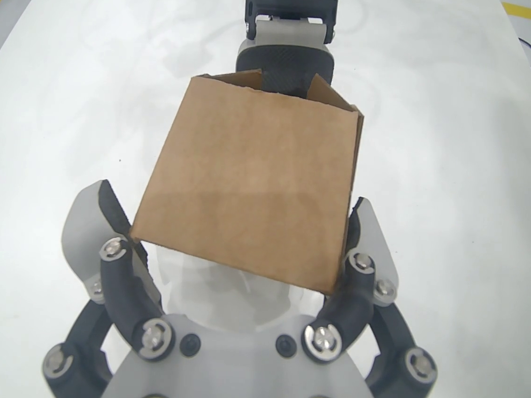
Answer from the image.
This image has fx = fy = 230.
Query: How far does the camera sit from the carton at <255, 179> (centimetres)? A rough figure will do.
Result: 9
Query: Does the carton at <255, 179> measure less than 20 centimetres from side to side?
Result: yes
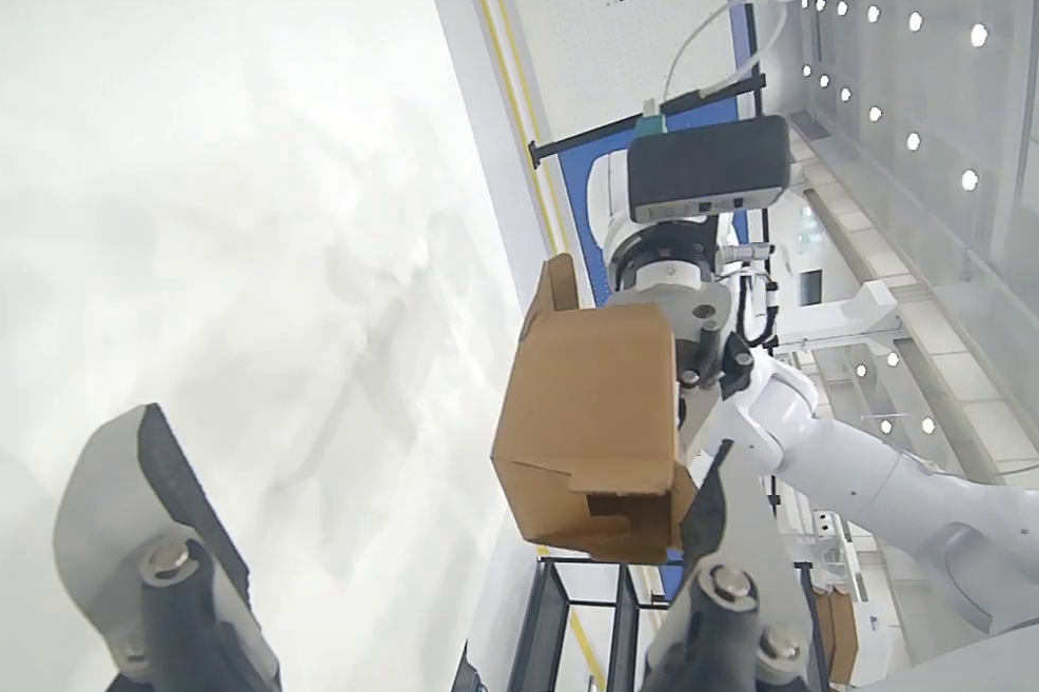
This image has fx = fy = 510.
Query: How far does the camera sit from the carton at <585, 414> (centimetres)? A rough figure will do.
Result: 22
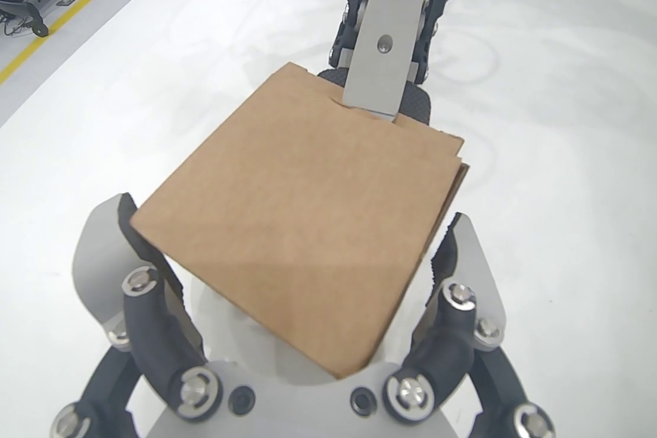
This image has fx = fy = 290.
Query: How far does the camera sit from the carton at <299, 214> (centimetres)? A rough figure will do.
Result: 9
